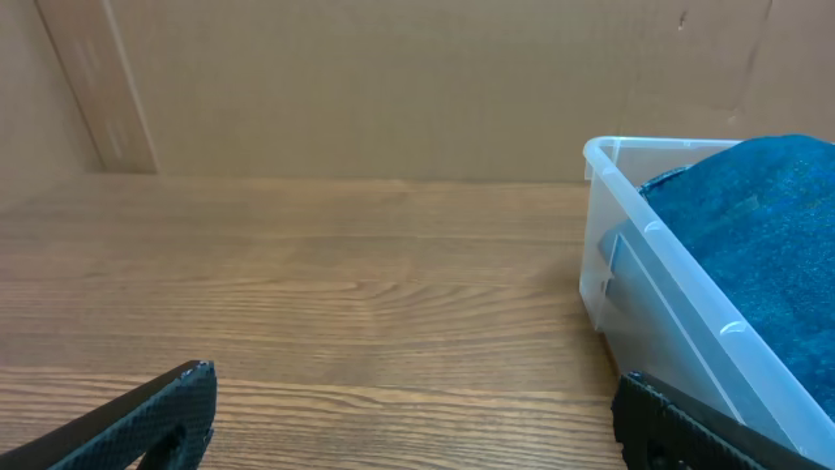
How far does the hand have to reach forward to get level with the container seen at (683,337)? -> Around 9.4 cm forward.
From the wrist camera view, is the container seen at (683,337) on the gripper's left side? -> no
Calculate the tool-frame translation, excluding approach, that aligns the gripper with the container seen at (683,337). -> It's 13.1 cm right and 6.4 cm down.
